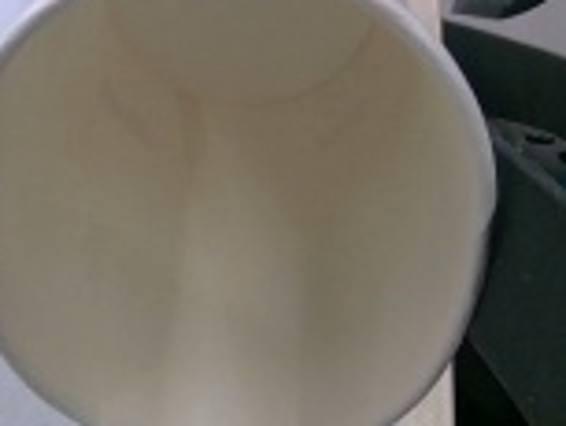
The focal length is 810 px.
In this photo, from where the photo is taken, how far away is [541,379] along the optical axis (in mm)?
89

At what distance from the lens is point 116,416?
0.329ft

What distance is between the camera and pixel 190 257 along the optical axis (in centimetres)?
12.8

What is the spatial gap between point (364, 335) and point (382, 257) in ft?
0.04

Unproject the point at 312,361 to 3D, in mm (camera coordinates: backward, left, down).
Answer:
(-110, -3, 19)

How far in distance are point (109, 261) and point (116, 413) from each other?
2.4cm

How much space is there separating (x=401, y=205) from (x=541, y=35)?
0.95 m

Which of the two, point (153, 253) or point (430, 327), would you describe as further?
point (153, 253)

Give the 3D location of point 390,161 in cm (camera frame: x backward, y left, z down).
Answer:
(-11.5, -1.4, -0.7)

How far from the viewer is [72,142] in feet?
0.38

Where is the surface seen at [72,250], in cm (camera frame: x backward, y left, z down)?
(-11.0, 2.9, 0.5)

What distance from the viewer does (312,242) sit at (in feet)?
0.42

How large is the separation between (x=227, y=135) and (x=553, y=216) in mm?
76

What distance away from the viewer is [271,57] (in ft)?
0.49

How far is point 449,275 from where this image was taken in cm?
9.9

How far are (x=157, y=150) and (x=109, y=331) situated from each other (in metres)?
0.04

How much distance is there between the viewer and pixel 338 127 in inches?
5.42

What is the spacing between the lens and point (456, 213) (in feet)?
0.32
